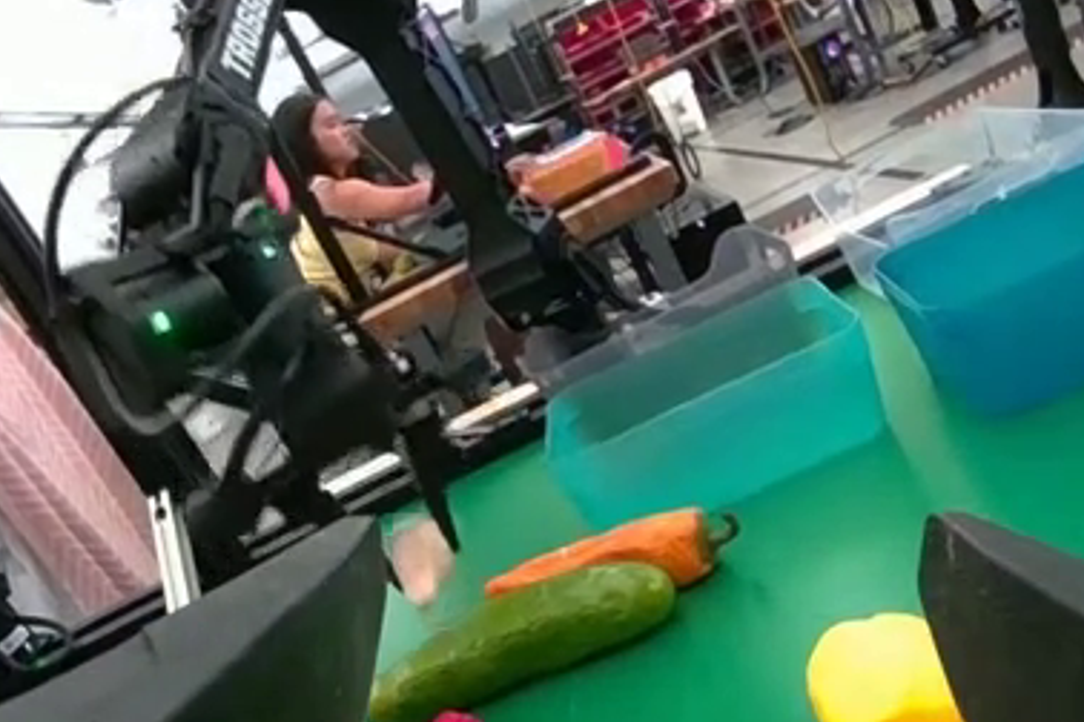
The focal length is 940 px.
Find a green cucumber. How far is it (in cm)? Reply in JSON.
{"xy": [543, 626], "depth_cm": 45.3}
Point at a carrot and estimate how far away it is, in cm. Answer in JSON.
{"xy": [663, 540], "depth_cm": 48.2}
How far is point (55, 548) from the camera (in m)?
3.541
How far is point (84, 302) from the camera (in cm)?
43.0
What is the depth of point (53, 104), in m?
4.346
